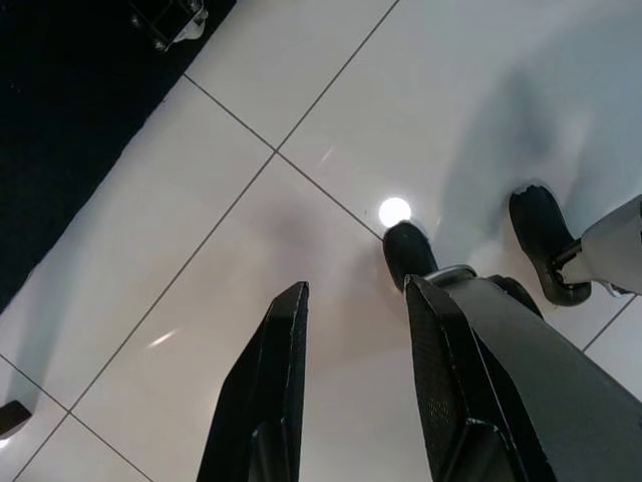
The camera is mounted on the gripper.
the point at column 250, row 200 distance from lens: 25.5 inches
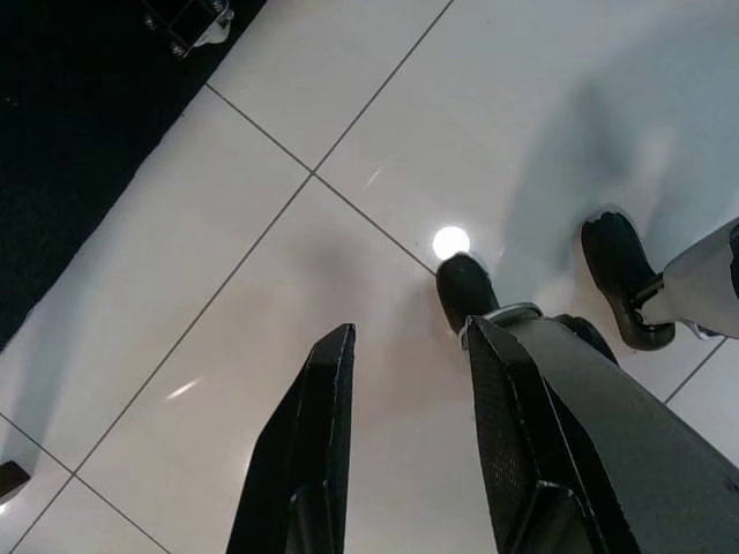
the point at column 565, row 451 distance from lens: 2.8 inches
